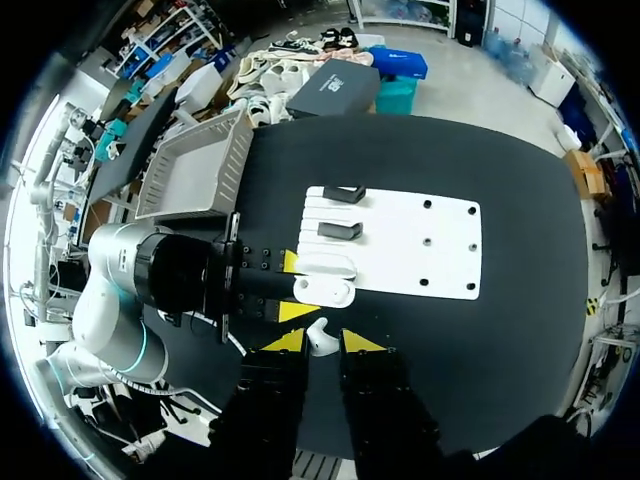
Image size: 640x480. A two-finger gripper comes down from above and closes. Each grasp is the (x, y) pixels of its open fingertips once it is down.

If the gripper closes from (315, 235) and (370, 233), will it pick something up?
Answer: Yes

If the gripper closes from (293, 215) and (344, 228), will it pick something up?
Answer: No

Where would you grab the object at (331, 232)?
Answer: [[314, 227], [370, 239]]

